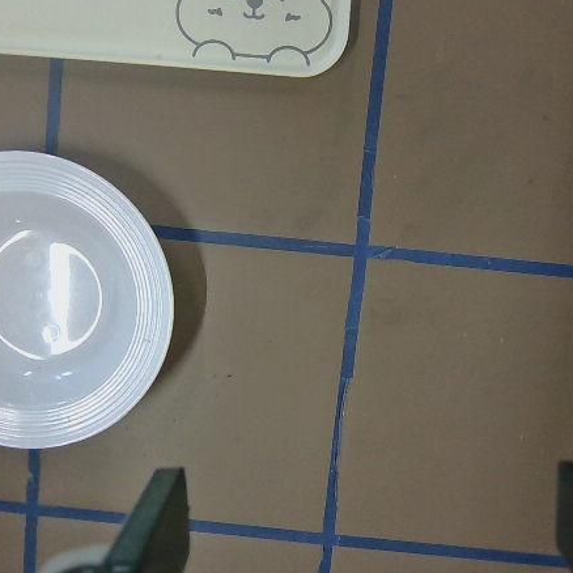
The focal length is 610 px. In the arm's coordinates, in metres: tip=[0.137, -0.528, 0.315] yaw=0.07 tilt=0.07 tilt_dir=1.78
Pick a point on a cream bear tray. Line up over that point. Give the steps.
Cream bear tray: pixel (260, 9)
Spot straight below the gripper: (344, 314)
Error right in the picture ~ -0.058 m
Error up in the picture ~ 0.233 m
Picture right, in the arm's axes = (cos(yaw), sin(yaw)) = (cos(0.07), sin(0.07)) = (0.998, 0.070)
Picture up, in the arm's axes = (-sin(yaw), cos(yaw)) = (-0.070, 0.998)
Move = error right * picture right + error up * picture up = -0.058 * (0.998, 0.070) + 0.233 * (-0.070, 0.998) = (-0.074, 0.228) m
Target = tip + move = (0.137, -0.528) + (-0.074, 0.228) = (0.063, -0.300) m
Distance to move = sqrt((-0.074)**2 + 0.228**2) = 0.240 m
Lined up before moving (within 0.02 m)? 0.240 >= 0.02, so no
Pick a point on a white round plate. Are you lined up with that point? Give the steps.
White round plate: pixel (37, 284)
Spot straight below the gripper: (344, 314)
Error right in the picture ~ -0.240 m
Error up in the picture ~ 0.030 m
Picture right, in the arm's axes = (cos(yaw), sin(yaw)) = (cos(0.07), sin(0.07)) = (0.998, 0.070)
Picture up, in the arm's axes = (-sin(yaw), cos(yaw)) = (-0.070, 0.998)
Move = error right * picture right + error up * picture up = -0.240 * (0.998, 0.070) + 0.030 * (-0.070, 0.998) = (-0.242, 0.013) m
Target = tip + move = (0.137, -0.528) + (-0.242, 0.013) = (-0.105, -0.515) m
Distance to move = sqrt((-0.242)**2 + 0.013**2) = 0.242 m
Lined up (within 0.02 m)? 0.242 >= 0.02, so no
